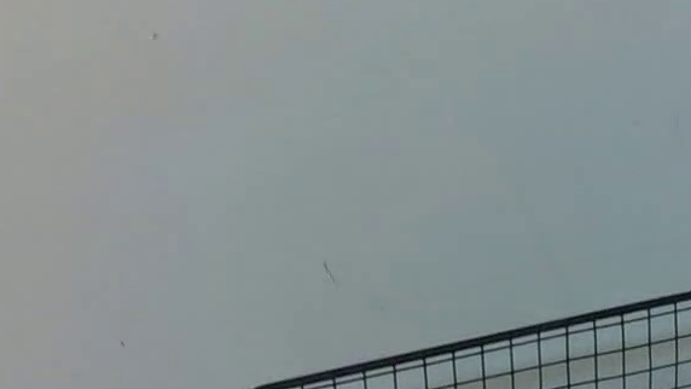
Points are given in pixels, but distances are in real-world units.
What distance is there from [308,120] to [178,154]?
0.060 metres

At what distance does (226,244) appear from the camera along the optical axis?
52.7 cm

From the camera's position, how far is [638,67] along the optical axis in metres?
0.530

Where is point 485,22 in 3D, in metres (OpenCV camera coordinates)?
(0.064, -0.079, 0.502)

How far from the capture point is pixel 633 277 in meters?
0.585

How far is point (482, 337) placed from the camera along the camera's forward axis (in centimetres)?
54.2

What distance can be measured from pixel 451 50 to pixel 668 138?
132 millimetres

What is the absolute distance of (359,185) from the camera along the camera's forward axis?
0.527 metres

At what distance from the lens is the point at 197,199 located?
0.513 metres

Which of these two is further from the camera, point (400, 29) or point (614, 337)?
point (614, 337)

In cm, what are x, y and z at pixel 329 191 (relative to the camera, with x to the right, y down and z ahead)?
(-0.8, -0.1, 52.5)

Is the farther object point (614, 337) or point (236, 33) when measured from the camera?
point (614, 337)

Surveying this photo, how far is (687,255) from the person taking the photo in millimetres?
587

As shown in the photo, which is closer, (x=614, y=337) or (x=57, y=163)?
(x=57, y=163)

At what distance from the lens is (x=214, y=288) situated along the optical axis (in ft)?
1.758

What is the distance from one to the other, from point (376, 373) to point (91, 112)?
0.201m

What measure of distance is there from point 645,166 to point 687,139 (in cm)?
2.6

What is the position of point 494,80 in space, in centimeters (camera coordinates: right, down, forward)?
(7.1, -5.4, 51.7)

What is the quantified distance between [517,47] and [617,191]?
0.336 ft

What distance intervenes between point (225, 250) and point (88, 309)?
69 millimetres

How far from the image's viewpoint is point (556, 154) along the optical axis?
1.777 feet
